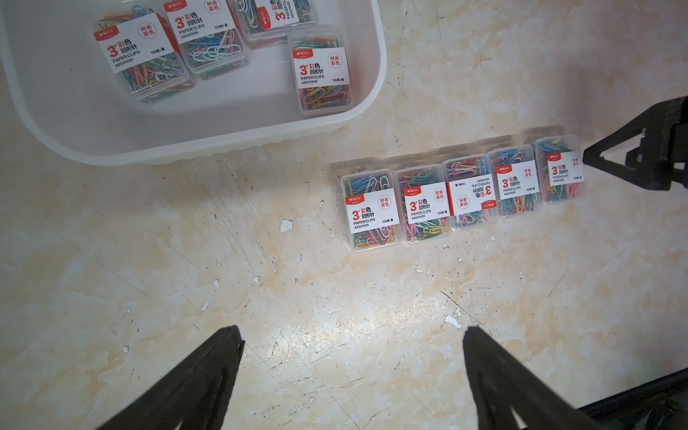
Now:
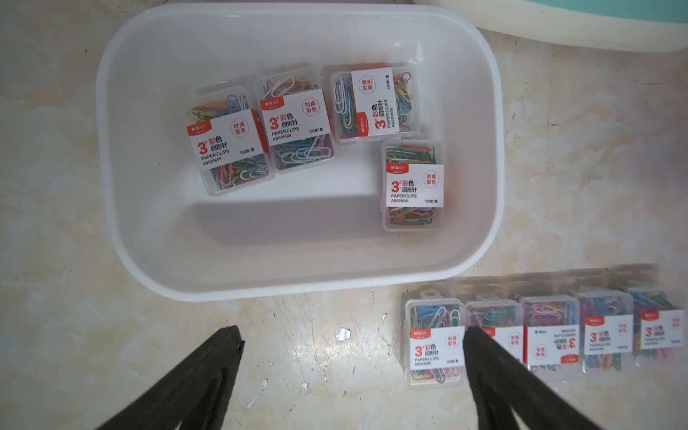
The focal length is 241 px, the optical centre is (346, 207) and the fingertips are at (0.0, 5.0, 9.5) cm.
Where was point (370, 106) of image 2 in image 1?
[268, 1]
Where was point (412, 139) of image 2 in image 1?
[315, 32]
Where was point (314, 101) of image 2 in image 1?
[215, 0]
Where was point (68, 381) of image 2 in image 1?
[6, 315]
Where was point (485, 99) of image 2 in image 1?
out of view
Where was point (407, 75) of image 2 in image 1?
out of view
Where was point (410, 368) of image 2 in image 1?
[350, 232]
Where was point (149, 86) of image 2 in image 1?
out of view
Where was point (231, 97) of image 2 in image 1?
[136, 8]
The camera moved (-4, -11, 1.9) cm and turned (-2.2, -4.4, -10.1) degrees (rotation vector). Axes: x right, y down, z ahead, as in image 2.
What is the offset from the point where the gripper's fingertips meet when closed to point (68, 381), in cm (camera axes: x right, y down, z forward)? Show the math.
Match in image 1: (6, 315)
Lens distortion: small
Without the rotation = (6, 315) rotated by (2.2, 4.4, 10.1) degrees = (48, 242)
Shift in y = 242 - 381 = -139 px
Pixels from centre = 242 - 207 = 35 px
Depth = (focal length · move down - pixels from centre · move ahead) / shift = (241 · (-11) - 35 · 1.9) / (-139) = (-2651 - 66.5) / (-139) = -2717.5 / (-139) = 19.6 cm
Right of the camera ≈ -22.7 cm
Down from the camera ≈ 13.4 cm
Offset = (right, down, depth) - fingertips = (-22.7, 13.4, 19.6) - (0.0, 5.0, 9.5) = (-22.7, 8.4, 10.1) cm
Between the fingers? no
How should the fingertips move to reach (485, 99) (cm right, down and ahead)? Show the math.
Match in image 1: out of view, so can't triangulate
Depth by eye ≈ 16.4 cm
Right of the camera ≈ 9.5 cm
Down from the camera ≈ -6.9 cm
Offset = (right, down, depth) - fingertips = (9.5, -6.9, 16.4) - (0.0, 5.0, 9.5) = (9.5, -11.9, 6.9) cm
Between the fingers? no
